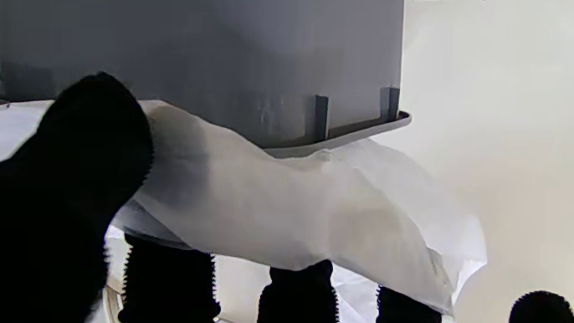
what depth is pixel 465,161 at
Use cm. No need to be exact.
It's roughly 56 centimeters from the lens.

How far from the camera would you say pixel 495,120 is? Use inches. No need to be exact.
That's 22 inches.

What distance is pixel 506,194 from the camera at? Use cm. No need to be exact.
The camera is 54 centimeters from pixel 506,194.

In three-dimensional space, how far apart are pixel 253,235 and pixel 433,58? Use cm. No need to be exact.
They're about 52 centimeters apart.

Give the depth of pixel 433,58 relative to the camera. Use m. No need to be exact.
0.58 meters from the camera.

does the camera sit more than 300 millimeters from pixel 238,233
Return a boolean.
false

